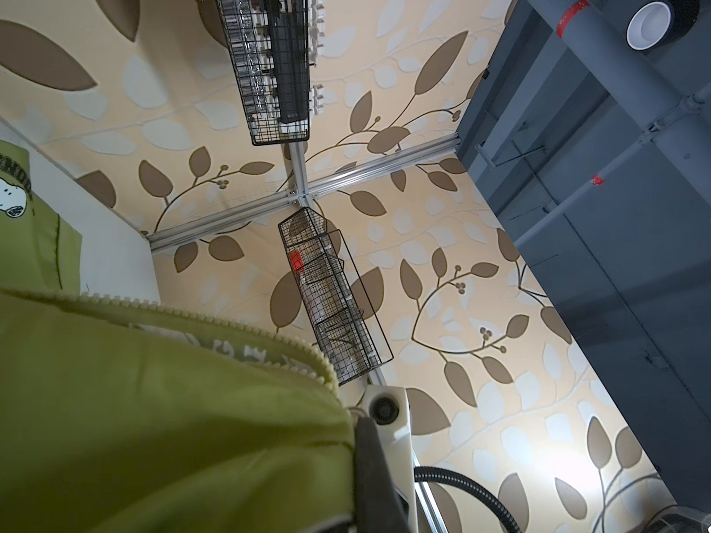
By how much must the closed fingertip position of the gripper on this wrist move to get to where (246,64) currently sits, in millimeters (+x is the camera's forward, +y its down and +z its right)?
(258, -275, -128)

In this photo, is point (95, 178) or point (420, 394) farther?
point (420, 394)

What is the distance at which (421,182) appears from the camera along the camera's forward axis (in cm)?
94.2

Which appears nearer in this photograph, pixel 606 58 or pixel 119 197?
pixel 119 197

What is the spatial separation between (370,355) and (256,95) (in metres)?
0.548

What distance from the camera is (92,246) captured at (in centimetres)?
51.3

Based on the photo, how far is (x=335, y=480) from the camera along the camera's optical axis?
0.067m

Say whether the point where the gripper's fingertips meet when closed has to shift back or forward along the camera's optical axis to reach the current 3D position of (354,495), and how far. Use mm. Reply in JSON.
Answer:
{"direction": "back", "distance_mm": 28}

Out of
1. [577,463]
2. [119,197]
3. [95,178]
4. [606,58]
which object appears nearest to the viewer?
[95,178]

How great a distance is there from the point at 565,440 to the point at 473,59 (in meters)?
0.888

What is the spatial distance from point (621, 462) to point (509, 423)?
0.863ft

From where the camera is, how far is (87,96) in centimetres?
45.3

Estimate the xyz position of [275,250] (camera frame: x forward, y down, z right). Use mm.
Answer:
(831, -42, -225)

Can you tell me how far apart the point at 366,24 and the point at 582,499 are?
1.030 m

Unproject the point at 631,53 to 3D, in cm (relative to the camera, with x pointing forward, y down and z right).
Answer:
(143.9, -96.1, 132.8)

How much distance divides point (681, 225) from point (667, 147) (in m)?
1.153

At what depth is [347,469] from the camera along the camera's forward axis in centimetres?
7.3

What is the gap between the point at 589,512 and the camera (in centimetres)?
65.3

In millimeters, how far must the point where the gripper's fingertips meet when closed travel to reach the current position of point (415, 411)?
684

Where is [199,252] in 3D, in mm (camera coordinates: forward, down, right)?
(813, -36, -430)

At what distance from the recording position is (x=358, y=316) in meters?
0.741

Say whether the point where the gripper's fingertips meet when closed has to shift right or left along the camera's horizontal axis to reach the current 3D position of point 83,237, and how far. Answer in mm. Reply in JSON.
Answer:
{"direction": "left", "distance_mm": 457}

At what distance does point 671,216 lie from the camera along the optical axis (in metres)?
2.183

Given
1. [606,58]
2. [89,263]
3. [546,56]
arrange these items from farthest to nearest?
1. [546,56]
2. [606,58]
3. [89,263]

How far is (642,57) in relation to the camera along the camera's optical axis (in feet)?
4.704

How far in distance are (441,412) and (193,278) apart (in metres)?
0.707
